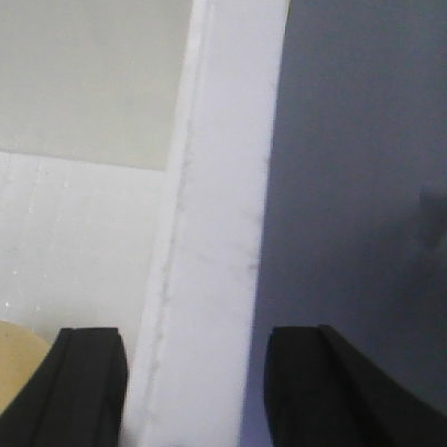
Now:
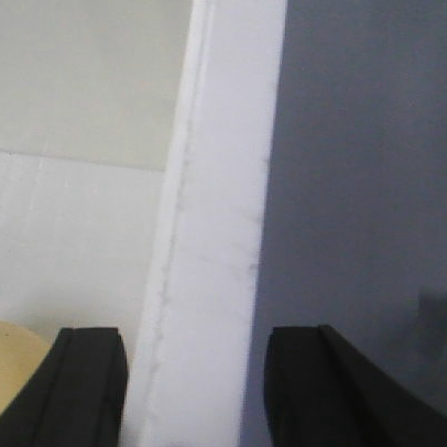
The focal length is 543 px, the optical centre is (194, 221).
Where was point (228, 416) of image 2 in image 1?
moved
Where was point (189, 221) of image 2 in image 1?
moved
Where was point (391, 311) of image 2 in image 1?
[394, 200]
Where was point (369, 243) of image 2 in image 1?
[375, 143]
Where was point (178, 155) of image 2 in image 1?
moved
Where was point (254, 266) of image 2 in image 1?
moved
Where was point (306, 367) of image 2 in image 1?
on the gripper
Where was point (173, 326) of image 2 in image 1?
moved
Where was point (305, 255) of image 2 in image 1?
[316, 152]
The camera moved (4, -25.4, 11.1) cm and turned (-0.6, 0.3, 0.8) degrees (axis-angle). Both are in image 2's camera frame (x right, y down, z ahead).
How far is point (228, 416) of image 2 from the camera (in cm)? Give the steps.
In image 1: it moved, so can't triangulate
Depth ≈ 9.1 cm
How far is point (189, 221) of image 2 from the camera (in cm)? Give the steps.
In image 1: it moved, so can't triangulate
Depth ≈ 10.7 cm
